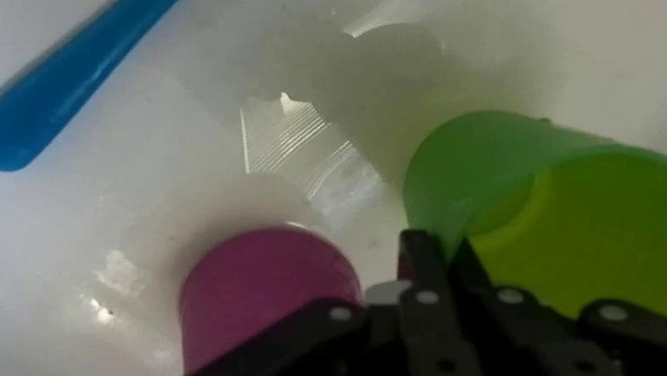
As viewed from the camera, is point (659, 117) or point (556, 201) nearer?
point (556, 201)

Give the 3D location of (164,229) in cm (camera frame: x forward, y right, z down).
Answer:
(23.9, -6.6, 1.6)

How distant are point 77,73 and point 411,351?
0.160 metres

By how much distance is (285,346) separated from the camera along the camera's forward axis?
0.355 ft

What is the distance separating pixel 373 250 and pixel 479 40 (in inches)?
3.65

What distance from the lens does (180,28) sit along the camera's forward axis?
0.688ft

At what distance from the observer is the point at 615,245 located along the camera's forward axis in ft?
0.610

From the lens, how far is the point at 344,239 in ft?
0.833

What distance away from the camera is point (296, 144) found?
0.234 m

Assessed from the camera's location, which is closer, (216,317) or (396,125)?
(216,317)

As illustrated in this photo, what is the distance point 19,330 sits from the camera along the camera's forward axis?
9.28 inches

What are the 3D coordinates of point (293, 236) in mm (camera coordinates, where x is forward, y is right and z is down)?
(243, -16, 19)

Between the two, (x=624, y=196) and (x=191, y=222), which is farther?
(x=191, y=222)

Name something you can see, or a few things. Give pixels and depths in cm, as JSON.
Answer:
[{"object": "magenta cup", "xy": [266, 279], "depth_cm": 22.0}, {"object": "blue utensil", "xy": [110, 39], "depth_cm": 20.6}, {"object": "green cup", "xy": [586, 212], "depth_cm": 19.9}]

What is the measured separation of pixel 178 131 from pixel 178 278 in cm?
6.3

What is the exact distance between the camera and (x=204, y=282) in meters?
0.235

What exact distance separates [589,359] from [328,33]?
15.1 cm

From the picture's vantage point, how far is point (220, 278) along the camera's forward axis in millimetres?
230
